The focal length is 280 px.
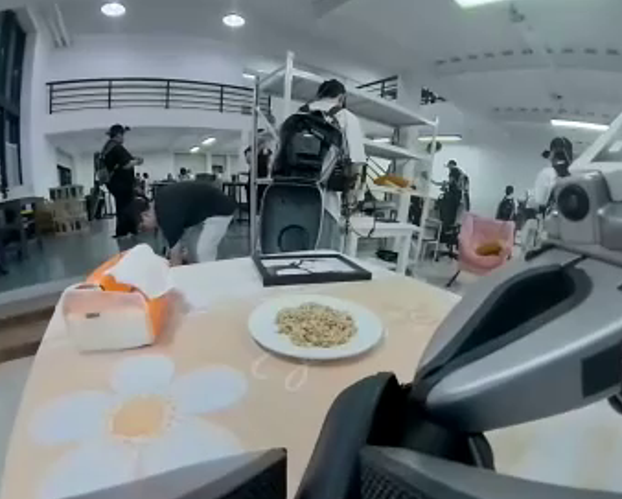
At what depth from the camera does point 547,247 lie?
0.411 ft

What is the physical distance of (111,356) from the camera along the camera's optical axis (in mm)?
232

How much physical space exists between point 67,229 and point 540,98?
7659mm

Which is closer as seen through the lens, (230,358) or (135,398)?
(135,398)

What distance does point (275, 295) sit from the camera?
41.0cm

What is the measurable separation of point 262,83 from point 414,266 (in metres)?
2.75

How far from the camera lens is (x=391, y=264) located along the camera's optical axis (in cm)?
330.5

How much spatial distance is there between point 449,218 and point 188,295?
412.8cm

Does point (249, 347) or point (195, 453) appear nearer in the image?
point (195, 453)

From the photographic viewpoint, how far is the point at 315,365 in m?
0.24

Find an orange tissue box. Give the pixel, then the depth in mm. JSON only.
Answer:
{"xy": [118, 310], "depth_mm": 239}

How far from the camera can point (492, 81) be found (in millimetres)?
3242

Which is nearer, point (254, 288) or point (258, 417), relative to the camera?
point (258, 417)

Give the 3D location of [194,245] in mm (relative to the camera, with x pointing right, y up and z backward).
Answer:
(-886, 48, -2066)

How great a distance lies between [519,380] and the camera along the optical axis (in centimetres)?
7.0

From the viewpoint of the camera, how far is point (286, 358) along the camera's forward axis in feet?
0.83

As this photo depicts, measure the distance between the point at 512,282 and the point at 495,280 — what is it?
0.01 meters

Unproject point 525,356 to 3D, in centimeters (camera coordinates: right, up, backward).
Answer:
(7.2, -3.3, -7.4)
